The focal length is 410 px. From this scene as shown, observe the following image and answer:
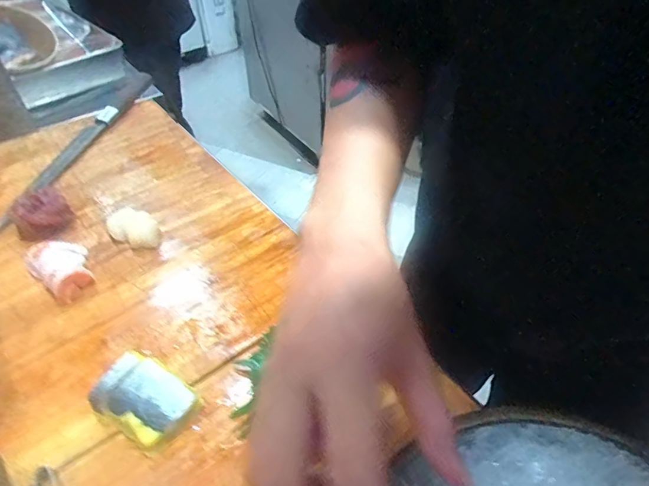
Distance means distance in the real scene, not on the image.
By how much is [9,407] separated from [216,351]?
15.7 centimetres

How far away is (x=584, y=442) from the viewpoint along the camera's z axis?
9.50 inches

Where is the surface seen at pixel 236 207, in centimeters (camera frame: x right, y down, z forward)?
(-10.3, -4.2, 48.9)

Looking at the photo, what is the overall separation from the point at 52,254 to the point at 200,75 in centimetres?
254.3

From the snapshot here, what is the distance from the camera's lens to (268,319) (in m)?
0.377

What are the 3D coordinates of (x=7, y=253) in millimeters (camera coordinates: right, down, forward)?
(-330, 11, 433)

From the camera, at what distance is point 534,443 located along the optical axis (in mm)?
242

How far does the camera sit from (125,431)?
11.85 inches

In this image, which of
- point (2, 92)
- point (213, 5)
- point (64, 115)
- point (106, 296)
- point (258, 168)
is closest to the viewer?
point (106, 296)

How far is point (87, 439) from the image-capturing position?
302mm

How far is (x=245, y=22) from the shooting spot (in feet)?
5.966

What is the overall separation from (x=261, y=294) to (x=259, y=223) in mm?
102

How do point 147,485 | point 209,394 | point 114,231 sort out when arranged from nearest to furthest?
point 147,485, point 209,394, point 114,231

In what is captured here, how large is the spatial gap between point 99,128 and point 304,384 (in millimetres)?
567

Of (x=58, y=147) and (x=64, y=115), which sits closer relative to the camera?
(x=58, y=147)

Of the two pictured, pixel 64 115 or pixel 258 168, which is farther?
pixel 258 168

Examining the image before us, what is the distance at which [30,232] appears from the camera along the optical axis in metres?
0.435

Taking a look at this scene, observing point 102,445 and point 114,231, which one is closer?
point 102,445

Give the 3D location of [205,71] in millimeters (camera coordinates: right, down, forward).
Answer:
(-763, -1104, 2661)

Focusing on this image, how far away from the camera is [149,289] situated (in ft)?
1.315

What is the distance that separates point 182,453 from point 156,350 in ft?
0.301

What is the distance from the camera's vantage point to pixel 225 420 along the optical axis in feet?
1.024

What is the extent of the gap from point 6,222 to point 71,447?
0.937ft
